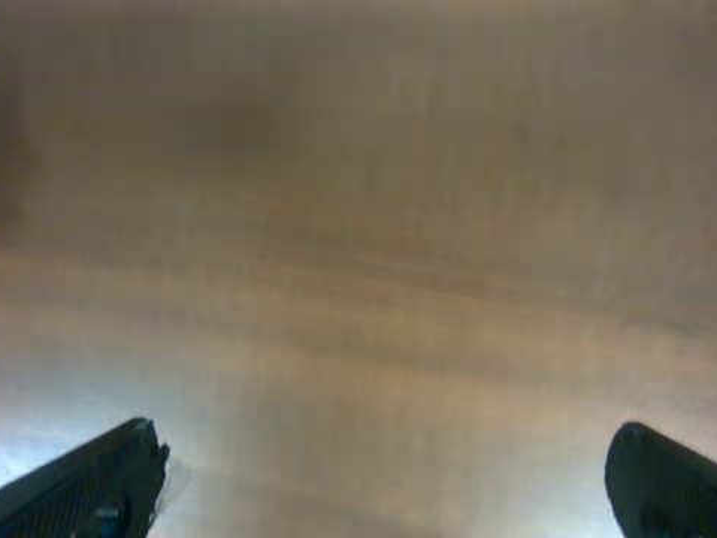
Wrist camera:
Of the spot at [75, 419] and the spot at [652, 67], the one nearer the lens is the spot at [652, 67].
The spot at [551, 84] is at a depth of 41.8 centimeters.
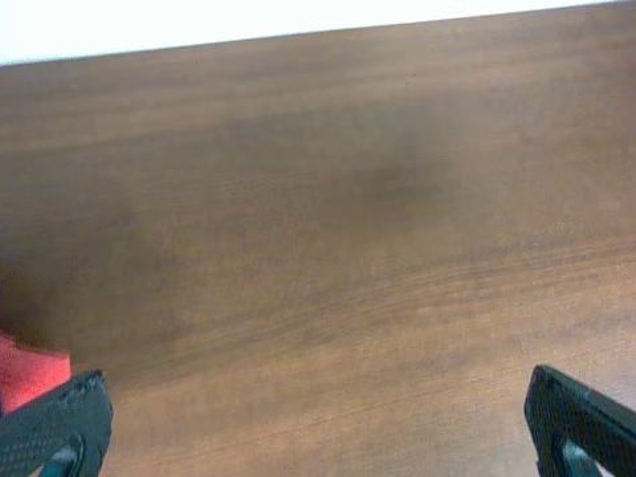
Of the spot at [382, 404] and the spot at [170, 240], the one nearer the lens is the spot at [382, 404].
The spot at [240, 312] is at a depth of 38.2 centimeters.
